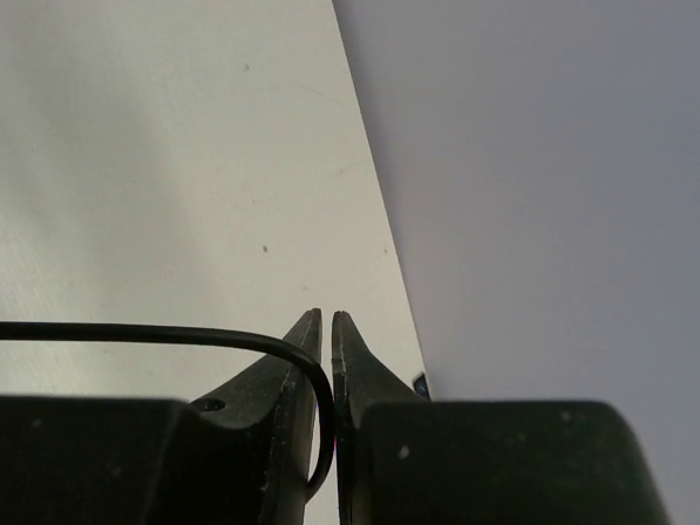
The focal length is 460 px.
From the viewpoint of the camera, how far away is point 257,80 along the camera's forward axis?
0.530m

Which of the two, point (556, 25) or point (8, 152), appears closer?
point (8, 152)

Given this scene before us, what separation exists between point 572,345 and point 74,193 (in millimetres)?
558

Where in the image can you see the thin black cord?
(147, 332)

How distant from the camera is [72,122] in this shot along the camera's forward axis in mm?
397

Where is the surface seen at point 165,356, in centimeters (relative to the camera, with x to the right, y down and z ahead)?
(-18.1, 9.3, 44.6)

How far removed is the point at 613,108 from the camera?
44.8 cm

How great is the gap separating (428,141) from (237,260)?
0.957 ft

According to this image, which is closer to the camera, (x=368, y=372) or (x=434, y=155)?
(x=368, y=372)

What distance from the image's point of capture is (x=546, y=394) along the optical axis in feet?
1.972

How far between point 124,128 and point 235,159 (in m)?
0.116

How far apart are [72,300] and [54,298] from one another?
0.044 ft

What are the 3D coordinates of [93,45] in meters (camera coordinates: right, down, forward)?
(-0.232, -0.196, 0.412)

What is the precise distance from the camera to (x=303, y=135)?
0.573 m

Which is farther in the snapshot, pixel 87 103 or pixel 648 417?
pixel 648 417

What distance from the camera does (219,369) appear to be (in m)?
0.484

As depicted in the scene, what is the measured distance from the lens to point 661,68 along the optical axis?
0.414m

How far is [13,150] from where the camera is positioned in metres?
0.367
